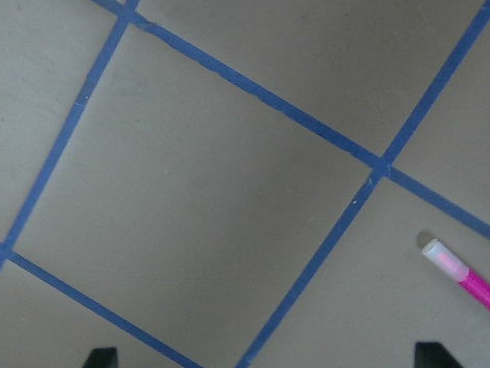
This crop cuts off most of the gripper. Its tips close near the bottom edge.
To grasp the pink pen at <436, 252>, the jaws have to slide right.
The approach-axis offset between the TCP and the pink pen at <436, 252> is 22.3 cm.
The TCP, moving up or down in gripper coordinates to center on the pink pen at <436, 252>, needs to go 2.4 cm down.
